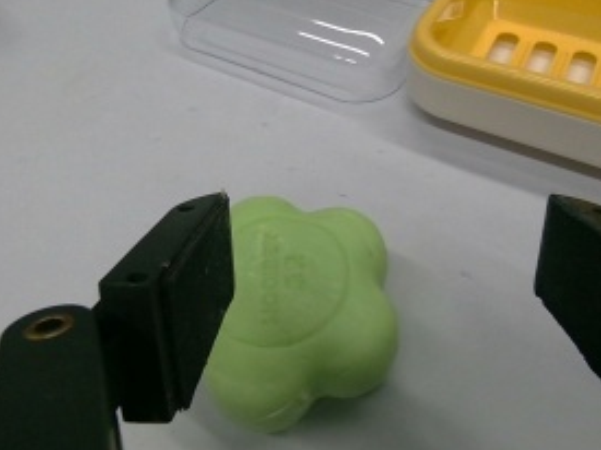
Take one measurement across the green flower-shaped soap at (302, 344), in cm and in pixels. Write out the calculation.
Physical span ~ 5.9 cm
Edges: (289, 427), (325, 207)
Span in pixels = sqrt((325 - 289)**2 + (427 - 207)**2) = 223 px
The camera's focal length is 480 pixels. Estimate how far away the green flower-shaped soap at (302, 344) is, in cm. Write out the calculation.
Distance = focal length * physical span / span in pixels = 480 * 5.9 / 223 = 12.7 cm
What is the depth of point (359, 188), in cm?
18.4
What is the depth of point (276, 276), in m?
0.123
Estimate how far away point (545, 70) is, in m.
0.210
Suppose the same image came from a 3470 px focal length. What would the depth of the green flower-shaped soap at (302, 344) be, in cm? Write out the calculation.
Distance = focal length * physical span / span in pixels = 3470 * 5.9 / 223 = 91.8 cm
